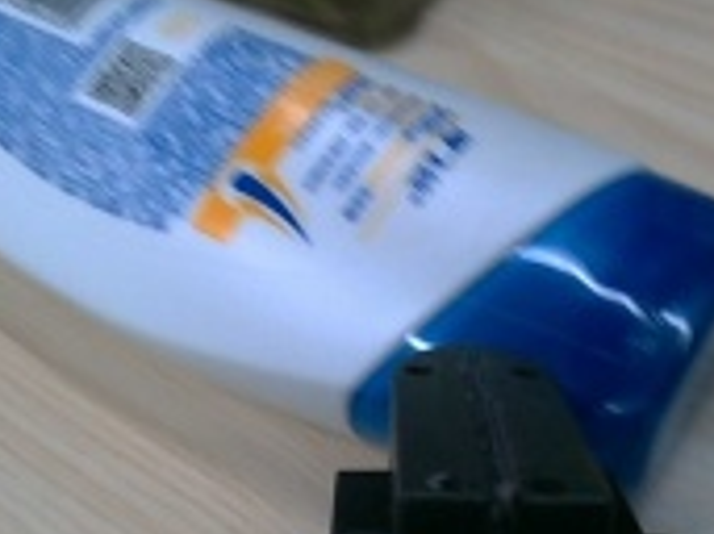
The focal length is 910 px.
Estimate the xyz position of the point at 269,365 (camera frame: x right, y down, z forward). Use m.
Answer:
(-0.013, 0.015, 0.133)

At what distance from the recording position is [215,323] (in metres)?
0.14

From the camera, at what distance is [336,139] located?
5.29 inches

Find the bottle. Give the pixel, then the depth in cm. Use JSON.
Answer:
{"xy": [202, 164], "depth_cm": 13.8}

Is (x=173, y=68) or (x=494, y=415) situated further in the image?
(x=173, y=68)

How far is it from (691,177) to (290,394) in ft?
0.27

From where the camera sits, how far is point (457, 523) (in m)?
0.07

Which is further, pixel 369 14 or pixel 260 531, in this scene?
pixel 369 14

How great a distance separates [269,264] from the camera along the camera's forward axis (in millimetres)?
131

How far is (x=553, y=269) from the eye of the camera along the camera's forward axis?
113 millimetres

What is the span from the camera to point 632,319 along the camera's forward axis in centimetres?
10.6

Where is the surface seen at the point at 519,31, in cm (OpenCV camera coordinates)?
(3.4, -4.8, 19.1)

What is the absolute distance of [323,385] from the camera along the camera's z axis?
130mm

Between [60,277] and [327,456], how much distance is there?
52 millimetres

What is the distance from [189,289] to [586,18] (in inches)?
4.14

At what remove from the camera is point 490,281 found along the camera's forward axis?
0.11 meters

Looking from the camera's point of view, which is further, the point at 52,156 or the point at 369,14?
the point at 369,14

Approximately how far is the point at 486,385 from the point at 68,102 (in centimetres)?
9.1
